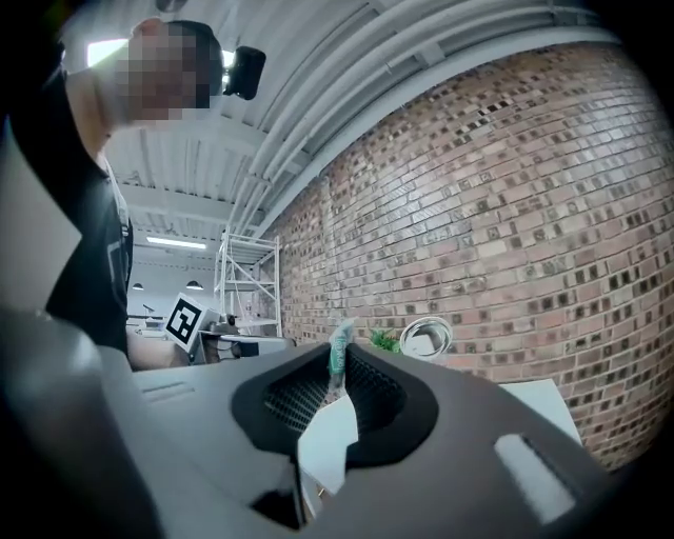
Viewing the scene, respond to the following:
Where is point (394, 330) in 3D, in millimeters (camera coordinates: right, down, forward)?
(274, 306, 739)

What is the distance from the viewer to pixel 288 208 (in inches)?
71.66

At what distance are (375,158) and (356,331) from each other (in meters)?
1.106

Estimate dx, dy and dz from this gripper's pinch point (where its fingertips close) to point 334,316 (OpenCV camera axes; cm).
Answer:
(-2.7, 27.6, 96.0)

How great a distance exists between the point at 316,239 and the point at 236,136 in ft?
4.275

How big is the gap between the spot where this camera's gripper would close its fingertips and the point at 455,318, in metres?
0.663

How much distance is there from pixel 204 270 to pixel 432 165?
7.052 meters

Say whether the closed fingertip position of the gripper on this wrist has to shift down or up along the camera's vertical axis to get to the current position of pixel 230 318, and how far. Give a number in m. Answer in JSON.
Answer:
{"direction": "down", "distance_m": 0.033}

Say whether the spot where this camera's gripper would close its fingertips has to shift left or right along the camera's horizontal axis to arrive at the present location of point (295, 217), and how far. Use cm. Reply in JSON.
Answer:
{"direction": "left", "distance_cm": 46.6}

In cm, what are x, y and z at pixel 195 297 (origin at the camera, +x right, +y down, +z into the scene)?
(-522.2, 104.7, 456.1)

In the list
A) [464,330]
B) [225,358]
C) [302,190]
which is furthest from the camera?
[302,190]

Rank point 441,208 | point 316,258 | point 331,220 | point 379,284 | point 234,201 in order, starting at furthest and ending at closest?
point 234,201
point 316,258
point 331,220
point 379,284
point 441,208

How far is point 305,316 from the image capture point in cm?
133.0

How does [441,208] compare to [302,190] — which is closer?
[441,208]

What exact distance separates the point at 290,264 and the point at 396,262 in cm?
117.0

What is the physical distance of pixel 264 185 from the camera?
1.767m

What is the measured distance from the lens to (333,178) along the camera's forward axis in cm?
121.4

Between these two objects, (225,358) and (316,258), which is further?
(316,258)

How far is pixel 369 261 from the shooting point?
0.895 meters

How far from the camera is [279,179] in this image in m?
2.217

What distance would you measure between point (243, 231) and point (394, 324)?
308.0cm

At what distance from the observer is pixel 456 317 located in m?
0.541

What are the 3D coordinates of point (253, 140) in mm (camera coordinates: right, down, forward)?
(-854, -1275, 1211)

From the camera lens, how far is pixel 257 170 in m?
1.490

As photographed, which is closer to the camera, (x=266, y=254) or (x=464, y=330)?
(x=464, y=330)

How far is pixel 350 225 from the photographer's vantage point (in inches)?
40.50

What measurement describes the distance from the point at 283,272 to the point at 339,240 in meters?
0.920
